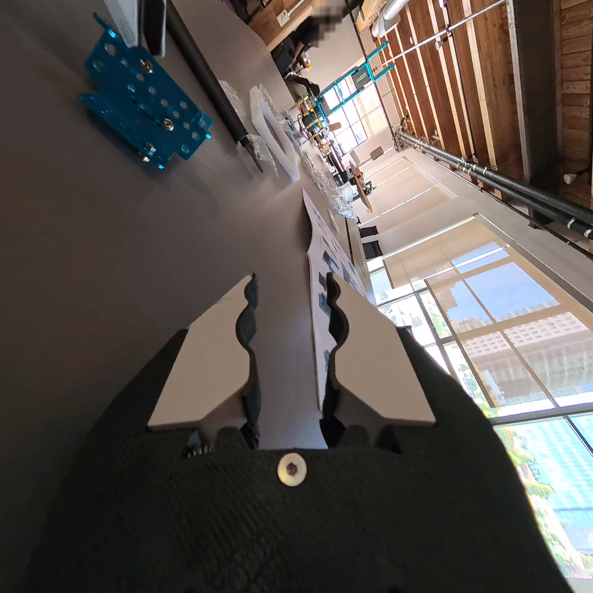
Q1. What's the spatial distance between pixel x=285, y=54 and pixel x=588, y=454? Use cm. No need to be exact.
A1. 483 centimetres.

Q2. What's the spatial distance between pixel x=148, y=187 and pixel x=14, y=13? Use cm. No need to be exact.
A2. 8 centimetres.

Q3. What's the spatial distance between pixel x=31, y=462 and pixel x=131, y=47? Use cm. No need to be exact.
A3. 18 centimetres.

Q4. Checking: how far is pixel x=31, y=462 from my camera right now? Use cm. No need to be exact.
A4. 7 centimetres.

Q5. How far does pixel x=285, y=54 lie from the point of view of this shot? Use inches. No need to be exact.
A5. 102 inches.

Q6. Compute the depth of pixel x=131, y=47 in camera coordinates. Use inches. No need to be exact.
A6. 5 inches.

